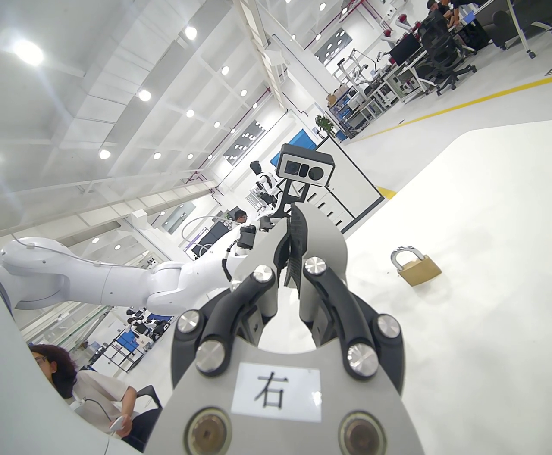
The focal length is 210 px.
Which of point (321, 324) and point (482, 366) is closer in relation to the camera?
point (321, 324)

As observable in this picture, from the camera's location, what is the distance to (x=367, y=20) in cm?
491.9

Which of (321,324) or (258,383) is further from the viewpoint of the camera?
(321,324)

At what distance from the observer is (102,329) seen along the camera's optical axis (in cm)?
396.0

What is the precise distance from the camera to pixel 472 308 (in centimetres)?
20.0

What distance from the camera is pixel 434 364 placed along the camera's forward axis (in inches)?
7.57

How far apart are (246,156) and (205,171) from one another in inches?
50.99

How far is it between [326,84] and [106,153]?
15.302 ft

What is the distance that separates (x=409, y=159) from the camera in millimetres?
2395

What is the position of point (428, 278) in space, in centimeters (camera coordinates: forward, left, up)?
(26.7, -20.6, -8.6)

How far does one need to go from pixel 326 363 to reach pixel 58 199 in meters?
5.085

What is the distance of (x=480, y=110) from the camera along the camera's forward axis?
6.081 feet

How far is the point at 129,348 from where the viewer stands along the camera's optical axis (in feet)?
12.602

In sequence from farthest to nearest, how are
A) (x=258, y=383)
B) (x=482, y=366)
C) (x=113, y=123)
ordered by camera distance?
1. (x=113, y=123)
2. (x=482, y=366)
3. (x=258, y=383)

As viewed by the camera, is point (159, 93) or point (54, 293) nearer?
point (54, 293)

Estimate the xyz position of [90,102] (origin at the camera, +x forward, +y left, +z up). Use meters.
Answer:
(2.774, 2.612, 1.593)

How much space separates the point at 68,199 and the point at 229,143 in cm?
371.2

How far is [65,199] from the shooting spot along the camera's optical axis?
352.3 centimetres

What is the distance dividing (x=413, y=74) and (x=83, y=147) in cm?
578.1

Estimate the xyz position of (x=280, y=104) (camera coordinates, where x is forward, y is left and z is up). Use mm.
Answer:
(5574, -195, 3001)

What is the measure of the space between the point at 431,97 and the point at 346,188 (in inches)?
109.87

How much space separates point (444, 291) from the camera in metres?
0.239

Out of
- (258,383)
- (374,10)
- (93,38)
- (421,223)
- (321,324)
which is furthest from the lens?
(374,10)
